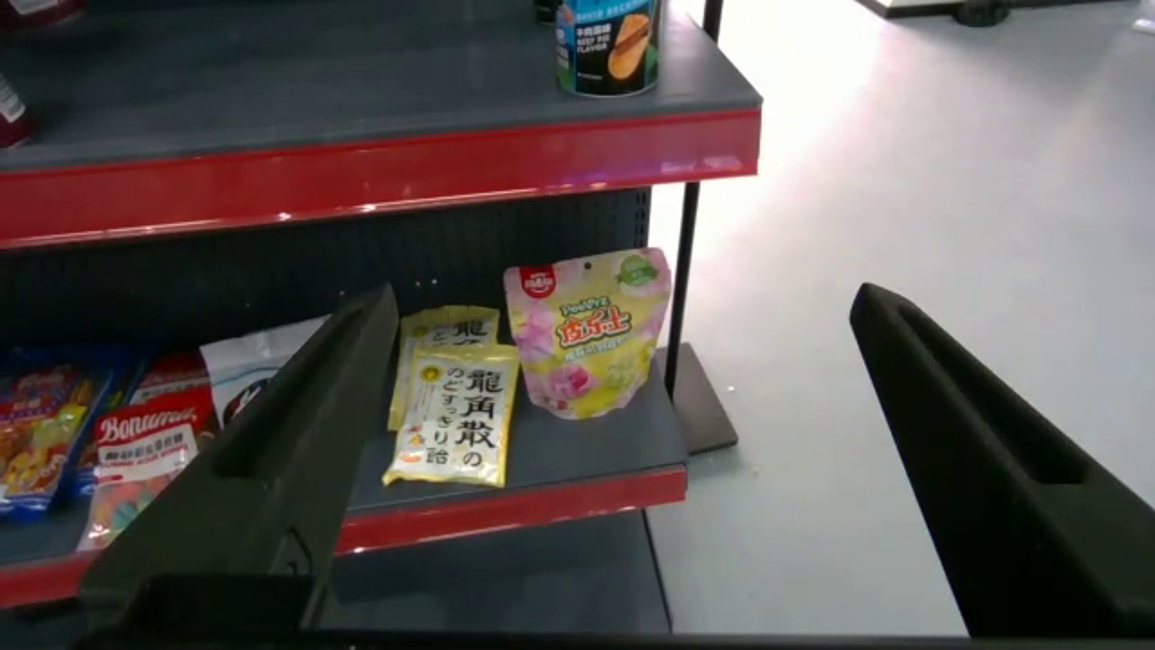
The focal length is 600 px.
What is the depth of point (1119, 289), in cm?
164.1
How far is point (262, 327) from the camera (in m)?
0.818
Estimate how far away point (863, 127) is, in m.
2.155
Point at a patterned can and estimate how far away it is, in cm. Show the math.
Position in the image: (607, 27)
Endpoints: (558, 48), (657, 48)
Span in pixels = 657 - 558 = 99 px
Actual span ≈ 6.0 cm
Distance = focal length · actual span / span in pixels = 600 · 6.0 / 99 = 36.4 cm
